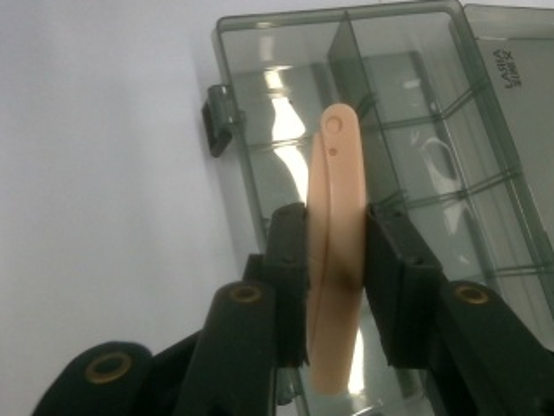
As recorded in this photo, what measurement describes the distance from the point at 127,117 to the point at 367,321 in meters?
0.163

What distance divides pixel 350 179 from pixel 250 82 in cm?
14.8

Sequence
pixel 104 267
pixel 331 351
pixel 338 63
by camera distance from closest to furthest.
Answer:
pixel 331 351 < pixel 104 267 < pixel 338 63

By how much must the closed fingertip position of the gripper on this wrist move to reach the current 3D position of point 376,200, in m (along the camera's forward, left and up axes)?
(0.078, -0.035, 0.011)

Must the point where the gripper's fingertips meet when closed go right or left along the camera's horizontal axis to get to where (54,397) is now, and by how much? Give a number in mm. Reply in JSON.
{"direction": "left", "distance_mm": 45}

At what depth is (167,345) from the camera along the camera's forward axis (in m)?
0.179

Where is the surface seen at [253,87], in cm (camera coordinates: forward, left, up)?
(21.0, 1.3, 6.7)

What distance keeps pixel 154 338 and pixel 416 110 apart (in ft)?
0.617

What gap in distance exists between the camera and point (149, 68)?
208 mm

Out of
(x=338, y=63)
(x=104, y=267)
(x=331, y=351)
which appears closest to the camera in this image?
(x=331, y=351)

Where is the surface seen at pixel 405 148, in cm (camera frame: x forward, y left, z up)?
(21.3, -7.4, 3.5)

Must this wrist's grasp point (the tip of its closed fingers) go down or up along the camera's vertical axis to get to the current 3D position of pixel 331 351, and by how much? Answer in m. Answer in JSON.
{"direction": "down", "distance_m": 0.028}

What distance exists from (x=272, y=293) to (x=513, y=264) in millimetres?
181

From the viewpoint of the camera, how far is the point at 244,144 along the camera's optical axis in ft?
0.528

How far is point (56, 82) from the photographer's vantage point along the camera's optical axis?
0.201 meters

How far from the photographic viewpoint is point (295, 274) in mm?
68

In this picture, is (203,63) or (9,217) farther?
(203,63)

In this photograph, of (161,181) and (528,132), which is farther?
(528,132)

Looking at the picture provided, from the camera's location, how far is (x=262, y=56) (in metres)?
0.203

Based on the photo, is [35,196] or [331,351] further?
[35,196]

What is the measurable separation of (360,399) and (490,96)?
0.168 meters

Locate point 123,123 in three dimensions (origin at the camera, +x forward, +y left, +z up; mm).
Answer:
(200, 79, 44)

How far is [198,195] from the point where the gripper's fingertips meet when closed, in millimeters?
102

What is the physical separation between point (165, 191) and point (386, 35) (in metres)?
0.148

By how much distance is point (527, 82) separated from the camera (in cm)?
22.5

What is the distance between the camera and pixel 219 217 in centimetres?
19.4

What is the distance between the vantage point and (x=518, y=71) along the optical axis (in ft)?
0.736
